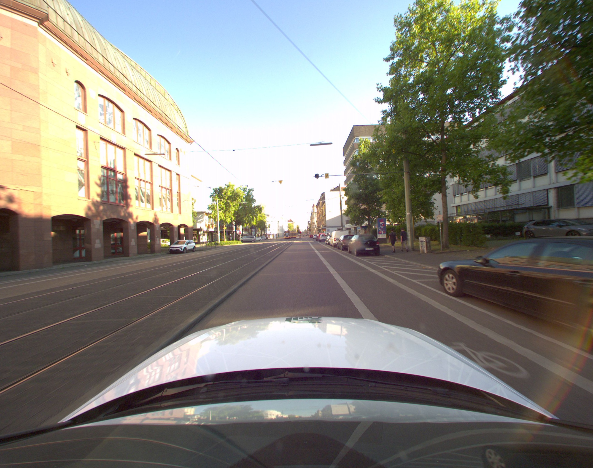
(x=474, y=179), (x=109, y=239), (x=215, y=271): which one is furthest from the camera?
(x=109, y=239)

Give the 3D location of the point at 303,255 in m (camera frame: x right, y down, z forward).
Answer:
(0.19, 1.72, 17.22)

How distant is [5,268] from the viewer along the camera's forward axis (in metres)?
14.7

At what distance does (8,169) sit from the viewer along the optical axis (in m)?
13.2

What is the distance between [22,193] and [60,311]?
46.6 ft

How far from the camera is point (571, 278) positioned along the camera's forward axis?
2962 millimetres

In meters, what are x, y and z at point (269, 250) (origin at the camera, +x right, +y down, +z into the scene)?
(-3.15, 1.81, 22.53)

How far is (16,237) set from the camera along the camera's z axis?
13104 millimetres

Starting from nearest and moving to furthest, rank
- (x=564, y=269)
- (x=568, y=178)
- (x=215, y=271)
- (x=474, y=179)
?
(x=564, y=269), (x=568, y=178), (x=215, y=271), (x=474, y=179)

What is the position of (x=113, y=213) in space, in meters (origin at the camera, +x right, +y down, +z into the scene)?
(-16.55, -1.66, 19.64)

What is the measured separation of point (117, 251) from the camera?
23770 millimetres

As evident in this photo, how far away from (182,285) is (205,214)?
52.1m

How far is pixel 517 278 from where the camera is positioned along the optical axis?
373 centimetres

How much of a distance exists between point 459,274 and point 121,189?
26.6 metres

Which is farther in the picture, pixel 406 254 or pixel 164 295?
pixel 406 254

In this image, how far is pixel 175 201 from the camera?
29.4 meters

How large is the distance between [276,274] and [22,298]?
8.42 meters

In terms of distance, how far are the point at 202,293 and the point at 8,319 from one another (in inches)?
150

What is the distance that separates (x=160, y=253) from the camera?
25591 mm

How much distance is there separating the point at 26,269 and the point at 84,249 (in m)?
7.56

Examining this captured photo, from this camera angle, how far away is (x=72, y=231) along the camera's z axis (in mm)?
19000

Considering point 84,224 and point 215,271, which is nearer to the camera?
point 215,271

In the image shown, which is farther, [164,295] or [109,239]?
[109,239]
